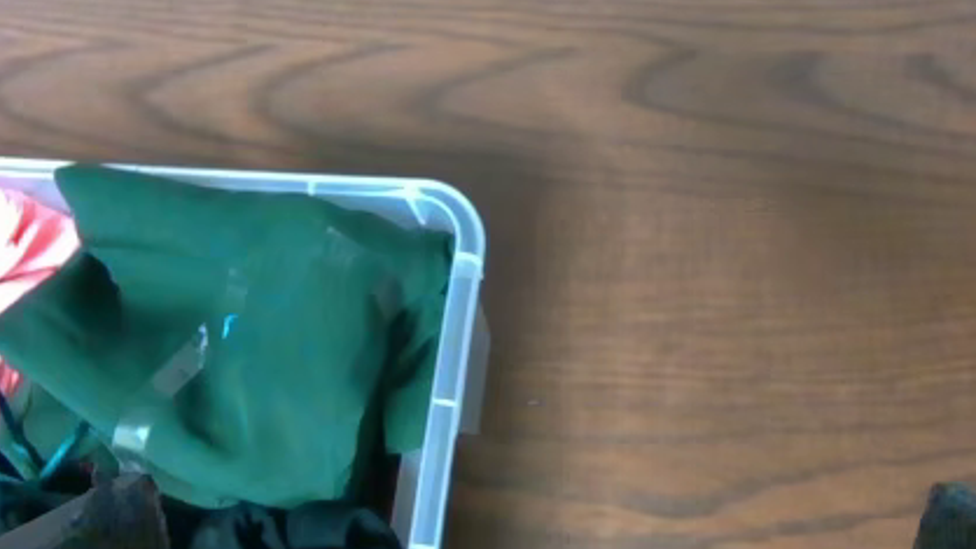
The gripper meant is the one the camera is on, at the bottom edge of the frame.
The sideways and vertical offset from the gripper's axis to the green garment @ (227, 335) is 12 centimeters to the left and 8 centimeters down.
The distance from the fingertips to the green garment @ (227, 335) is 24 centimeters.
